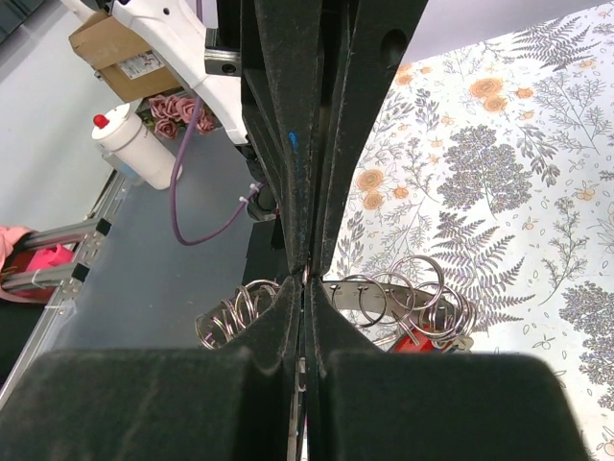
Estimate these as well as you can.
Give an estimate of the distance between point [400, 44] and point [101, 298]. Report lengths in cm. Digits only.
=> 71.3
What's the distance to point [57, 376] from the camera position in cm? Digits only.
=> 3.2
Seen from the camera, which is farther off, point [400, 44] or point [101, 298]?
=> point [101, 298]
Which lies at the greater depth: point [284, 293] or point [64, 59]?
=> point [64, 59]
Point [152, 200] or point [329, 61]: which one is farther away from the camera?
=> point [152, 200]
